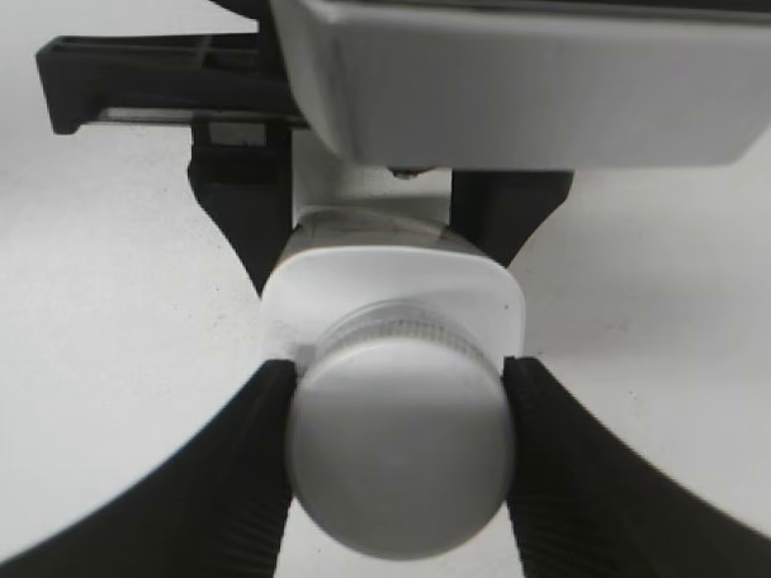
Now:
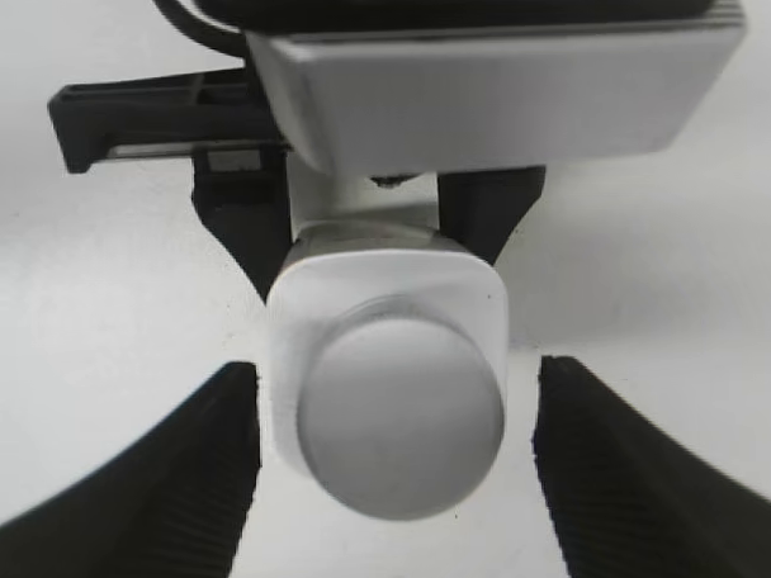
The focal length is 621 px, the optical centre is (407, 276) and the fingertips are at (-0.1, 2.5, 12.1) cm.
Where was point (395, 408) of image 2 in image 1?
[394, 435]
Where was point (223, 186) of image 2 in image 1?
[223, 161]
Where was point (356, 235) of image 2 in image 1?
[364, 226]
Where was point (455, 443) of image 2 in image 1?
[458, 479]
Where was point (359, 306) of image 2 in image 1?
[364, 308]
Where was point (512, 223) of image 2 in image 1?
[533, 227]
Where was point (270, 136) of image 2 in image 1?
[281, 110]
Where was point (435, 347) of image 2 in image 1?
[446, 368]
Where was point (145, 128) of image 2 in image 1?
[141, 91]
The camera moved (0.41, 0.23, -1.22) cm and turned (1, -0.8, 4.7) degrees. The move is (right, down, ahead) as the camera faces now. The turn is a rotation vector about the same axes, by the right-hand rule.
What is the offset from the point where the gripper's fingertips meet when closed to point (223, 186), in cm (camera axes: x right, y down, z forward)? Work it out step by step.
In image 1: (223, 161)
Lens distortion: small
Without the rotation = (223, 161) rotated by (-1, 0.8, -4.7) degrees = (225, 188)
Shift in x = 225 - 223 = 2 px, too small to triangulate
Depth by eye: about 16.2 cm
Right of the camera = (x - centre x) * depth / focal length = (223 - 407) * 16.2 / 621 = -4.8 cm
Down from the camera = (y - centre y) * depth / focal length = (186 - 276) * 16.2 / 621 = -2.3 cm
Offset = (right, down, depth) - fingertips = (-4.8, -2.3, 16.2) - (-0.1, 2.5, 12.1) = (-4.7, -4.8, 4.1) cm
Is that point where the fingertips would close? no
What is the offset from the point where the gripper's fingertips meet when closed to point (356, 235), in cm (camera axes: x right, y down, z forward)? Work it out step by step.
In image 1: (364, 226)
Lens distortion: small
Without the rotation = (364, 226) rotated by (-1, 0.8, -4.7) degrees = (369, 240)
Shift in x = 369 - 356 = 13 px
Pixels from centre = 369 - 407 = -38 px
Depth = (focal length * move right - pixels from centre * move ahead) / shift = (621 * 0.41 - (-38) * (-1.22)) / 13 = (254.61 - 46.36) / 13 = 208.25 / 13 = 16.0 cm
Right of the camera = (x - centre x) * depth / focal length = (356 - 407) * 16.0 / 621 = -1.3 cm
Down from the camera = (y - centre y) * depth / focal length = (235 - 276) * 16.0 / 621 = -1.1 cm
Offset = (right, down, depth) - fingertips = (-1.3, -1.1, 16.0) - (-0.1, 2.5, 12.1) = (-1.2, -3.6, 3.9) cm
Is that point where the fingertips would close? no
